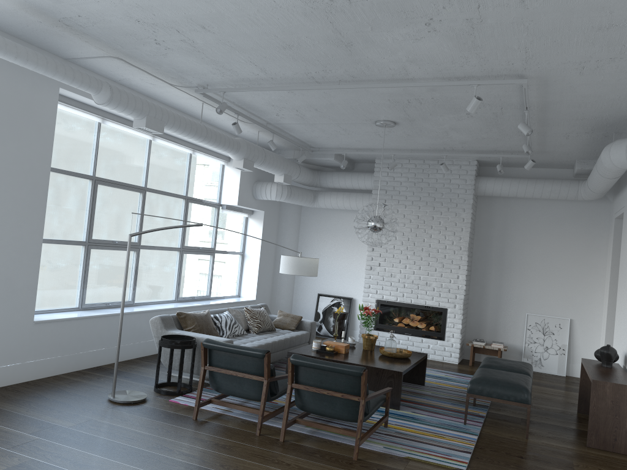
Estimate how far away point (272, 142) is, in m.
7.572
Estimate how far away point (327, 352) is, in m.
6.200
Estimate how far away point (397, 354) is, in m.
6.373
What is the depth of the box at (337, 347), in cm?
635.4
